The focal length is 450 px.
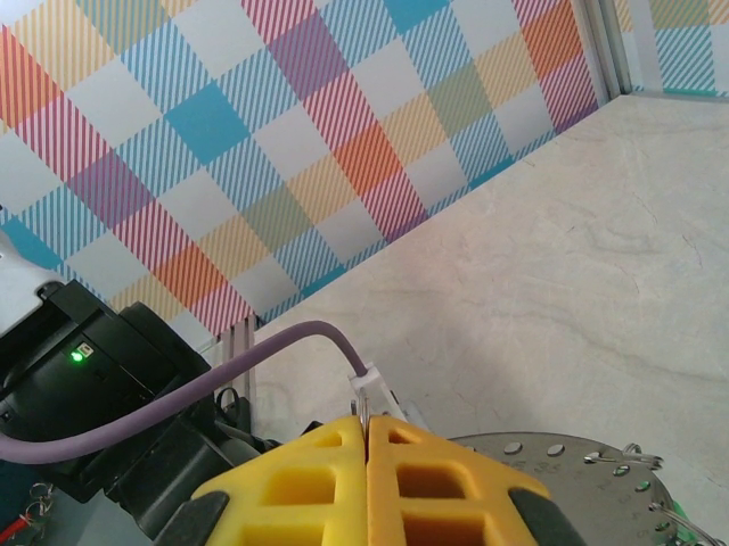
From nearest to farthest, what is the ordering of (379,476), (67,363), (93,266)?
(379,476) → (67,363) → (93,266)

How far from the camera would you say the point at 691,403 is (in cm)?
31.3

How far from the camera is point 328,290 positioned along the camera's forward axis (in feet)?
2.33

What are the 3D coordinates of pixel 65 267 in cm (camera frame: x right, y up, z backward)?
(-45.2, 1.0, -68.4)

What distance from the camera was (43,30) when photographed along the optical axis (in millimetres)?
559

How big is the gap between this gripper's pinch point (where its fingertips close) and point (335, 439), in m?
0.01

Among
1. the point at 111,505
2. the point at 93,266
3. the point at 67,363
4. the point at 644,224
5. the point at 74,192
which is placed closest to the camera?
the point at 67,363

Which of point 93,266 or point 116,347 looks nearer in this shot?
point 116,347

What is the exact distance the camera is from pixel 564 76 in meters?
0.74

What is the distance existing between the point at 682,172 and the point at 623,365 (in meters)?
0.28

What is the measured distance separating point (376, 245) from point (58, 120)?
501 millimetres

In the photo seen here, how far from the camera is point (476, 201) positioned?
0.68m

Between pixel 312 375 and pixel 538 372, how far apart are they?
0.910 ft

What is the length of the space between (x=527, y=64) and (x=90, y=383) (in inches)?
29.61

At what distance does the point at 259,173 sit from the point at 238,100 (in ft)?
0.35

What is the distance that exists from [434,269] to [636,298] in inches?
9.97

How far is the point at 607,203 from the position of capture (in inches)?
20.65

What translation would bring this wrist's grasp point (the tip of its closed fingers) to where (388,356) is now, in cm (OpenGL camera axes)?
(3.3, -6.0, -42.4)

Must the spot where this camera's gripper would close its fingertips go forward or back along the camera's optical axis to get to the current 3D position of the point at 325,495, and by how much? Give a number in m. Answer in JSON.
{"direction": "back", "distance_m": 0.021}

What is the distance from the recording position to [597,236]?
491 mm

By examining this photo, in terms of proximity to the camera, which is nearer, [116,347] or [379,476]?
[379,476]

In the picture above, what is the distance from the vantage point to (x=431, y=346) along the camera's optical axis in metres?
0.49

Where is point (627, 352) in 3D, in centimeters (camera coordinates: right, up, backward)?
(22.2, -6.4, -36.8)

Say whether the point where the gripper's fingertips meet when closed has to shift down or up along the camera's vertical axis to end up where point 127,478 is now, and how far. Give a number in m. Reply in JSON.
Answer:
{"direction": "down", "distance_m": 0.058}

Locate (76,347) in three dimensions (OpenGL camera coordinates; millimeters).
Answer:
(-134, -35, -211)

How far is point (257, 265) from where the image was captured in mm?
752

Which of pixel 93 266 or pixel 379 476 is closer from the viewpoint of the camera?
pixel 379 476
